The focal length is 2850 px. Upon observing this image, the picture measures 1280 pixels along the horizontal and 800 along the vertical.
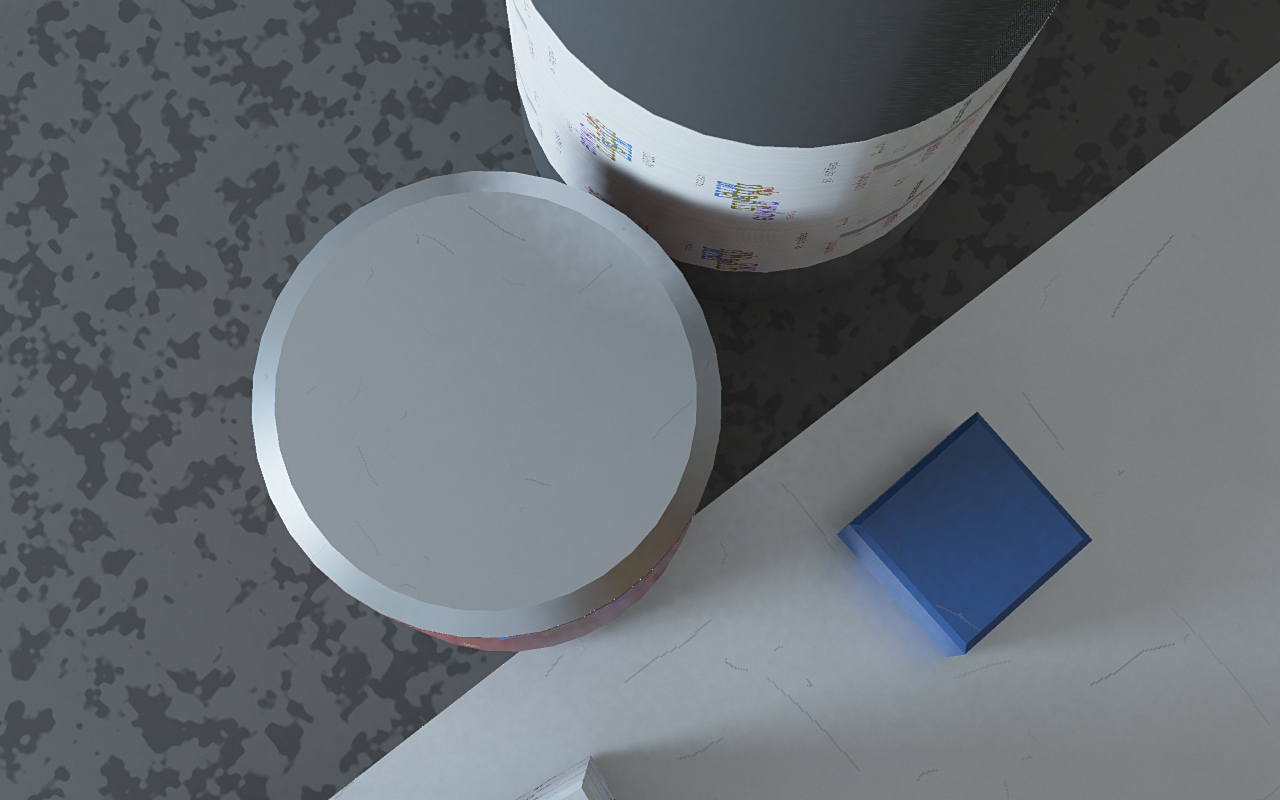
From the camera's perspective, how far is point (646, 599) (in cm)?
55.2

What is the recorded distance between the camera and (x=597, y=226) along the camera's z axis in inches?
17.66

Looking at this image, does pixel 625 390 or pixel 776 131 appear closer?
pixel 776 131

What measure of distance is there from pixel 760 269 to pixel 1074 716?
111 mm

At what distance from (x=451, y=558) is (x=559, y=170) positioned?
100mm

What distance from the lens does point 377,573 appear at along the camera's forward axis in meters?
0.442

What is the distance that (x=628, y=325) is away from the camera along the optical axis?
447mm

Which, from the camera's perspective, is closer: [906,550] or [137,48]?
[906,550]

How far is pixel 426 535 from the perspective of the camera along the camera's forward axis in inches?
17.44

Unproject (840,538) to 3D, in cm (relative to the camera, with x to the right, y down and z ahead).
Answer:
(3.9, 2.7, 55.2)

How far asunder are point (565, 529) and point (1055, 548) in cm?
11.8

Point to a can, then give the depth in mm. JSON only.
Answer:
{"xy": [488, 409], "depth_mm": 445}

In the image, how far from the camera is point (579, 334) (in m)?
0.447

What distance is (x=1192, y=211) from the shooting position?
22.12 inches

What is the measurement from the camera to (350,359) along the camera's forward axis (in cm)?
44.6

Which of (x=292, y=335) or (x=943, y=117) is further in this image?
(x=292, y=335)

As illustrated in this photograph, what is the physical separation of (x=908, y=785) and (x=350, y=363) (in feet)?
0.533

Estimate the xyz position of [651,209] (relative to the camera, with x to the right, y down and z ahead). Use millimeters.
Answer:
(2, -32, 479)
